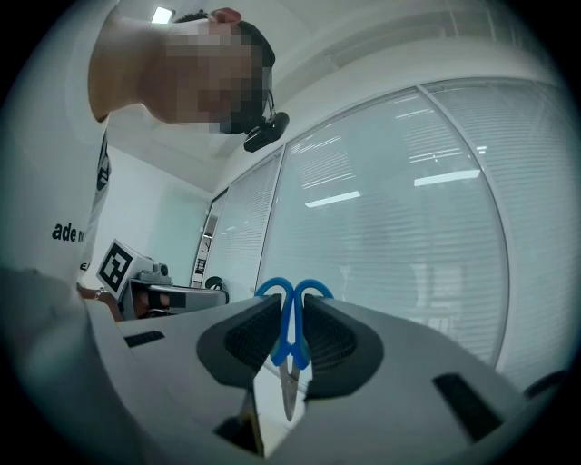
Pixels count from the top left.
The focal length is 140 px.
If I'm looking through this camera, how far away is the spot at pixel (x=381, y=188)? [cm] 46.5 centimeters.
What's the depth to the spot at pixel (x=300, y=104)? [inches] 46.2 inches.
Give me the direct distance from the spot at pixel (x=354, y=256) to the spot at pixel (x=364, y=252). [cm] 3.9 centimeters.
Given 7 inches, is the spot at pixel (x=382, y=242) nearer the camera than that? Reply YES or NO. NO.
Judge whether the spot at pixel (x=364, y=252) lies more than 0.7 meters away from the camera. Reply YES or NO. NO.
